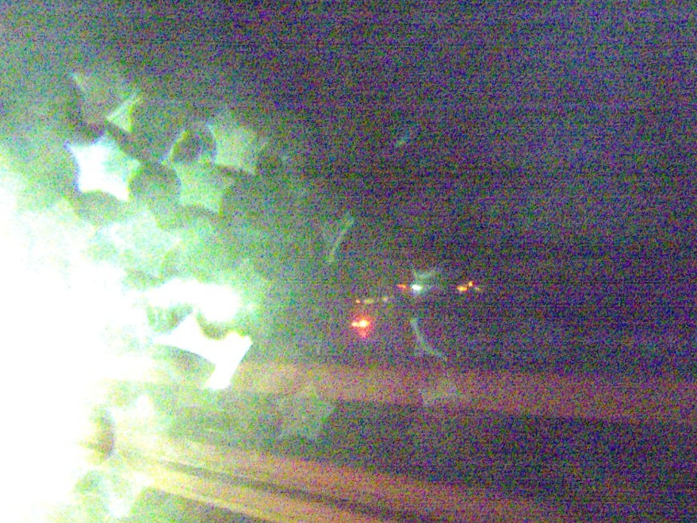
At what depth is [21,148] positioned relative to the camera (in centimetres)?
3417

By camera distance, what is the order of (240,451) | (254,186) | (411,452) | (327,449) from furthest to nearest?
(254,186) > (411,452) > (327,449) > (240,451)

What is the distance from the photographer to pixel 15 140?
111 ft

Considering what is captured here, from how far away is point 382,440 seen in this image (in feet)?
51.8

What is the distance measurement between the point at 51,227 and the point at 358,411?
41.2m

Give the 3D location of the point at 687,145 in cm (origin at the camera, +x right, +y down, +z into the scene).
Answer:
(900, -303, 2018)

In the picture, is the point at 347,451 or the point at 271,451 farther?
the point at 347,451

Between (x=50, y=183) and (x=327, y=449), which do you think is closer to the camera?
(x=327, y=449)

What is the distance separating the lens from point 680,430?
8.32ft

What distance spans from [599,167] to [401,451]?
392 inches

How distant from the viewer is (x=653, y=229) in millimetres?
20927

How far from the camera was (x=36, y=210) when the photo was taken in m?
39.9

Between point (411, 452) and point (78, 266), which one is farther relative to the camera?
point (78, 266)

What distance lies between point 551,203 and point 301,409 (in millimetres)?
9368

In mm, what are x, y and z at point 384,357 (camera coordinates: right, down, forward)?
(3425, 8481, 71835)

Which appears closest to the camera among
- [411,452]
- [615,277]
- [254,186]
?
[411,452]

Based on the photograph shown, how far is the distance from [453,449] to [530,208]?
21.6 ft

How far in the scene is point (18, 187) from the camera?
134ft

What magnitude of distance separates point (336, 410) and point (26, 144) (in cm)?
3256

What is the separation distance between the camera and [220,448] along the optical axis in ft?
43.7

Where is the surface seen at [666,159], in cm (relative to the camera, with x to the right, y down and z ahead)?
(772, -245, 1849)

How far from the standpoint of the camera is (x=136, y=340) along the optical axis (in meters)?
59.7

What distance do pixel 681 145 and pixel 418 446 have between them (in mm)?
10341
